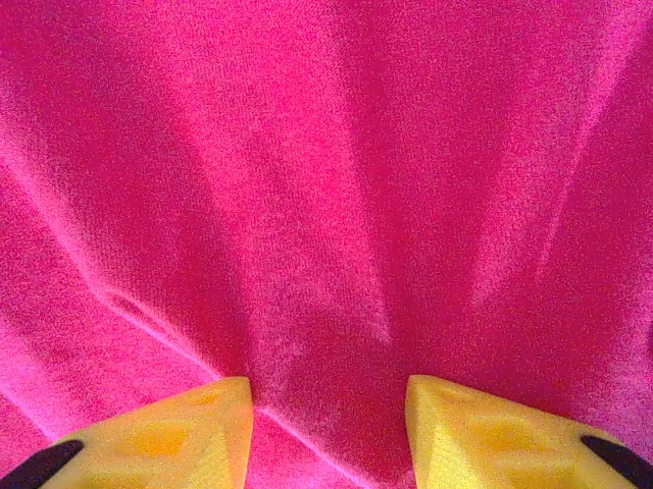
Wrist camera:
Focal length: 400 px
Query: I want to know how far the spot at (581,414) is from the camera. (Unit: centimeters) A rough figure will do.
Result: Around 8 cm
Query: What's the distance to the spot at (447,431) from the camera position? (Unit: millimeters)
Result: Around 65 mm
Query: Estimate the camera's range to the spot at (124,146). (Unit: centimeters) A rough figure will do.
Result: Around 8 cm
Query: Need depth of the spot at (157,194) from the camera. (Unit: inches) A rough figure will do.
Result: Around 3 in
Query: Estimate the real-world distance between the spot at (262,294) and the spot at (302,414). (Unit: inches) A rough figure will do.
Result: Around 1 in
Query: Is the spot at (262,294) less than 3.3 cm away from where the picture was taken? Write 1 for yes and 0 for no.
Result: 0
